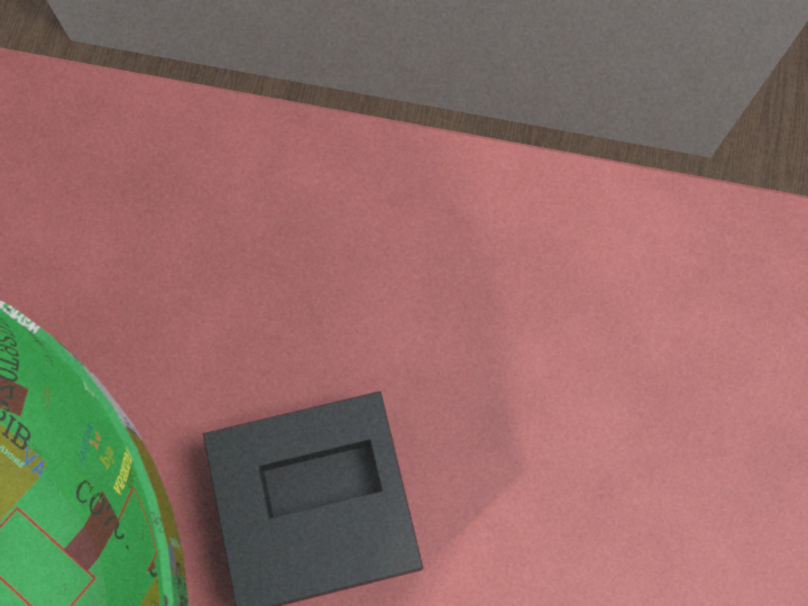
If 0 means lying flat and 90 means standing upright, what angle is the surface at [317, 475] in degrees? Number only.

0

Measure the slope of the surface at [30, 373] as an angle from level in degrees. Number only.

60

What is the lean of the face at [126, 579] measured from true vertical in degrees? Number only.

48

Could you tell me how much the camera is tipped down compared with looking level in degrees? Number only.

74

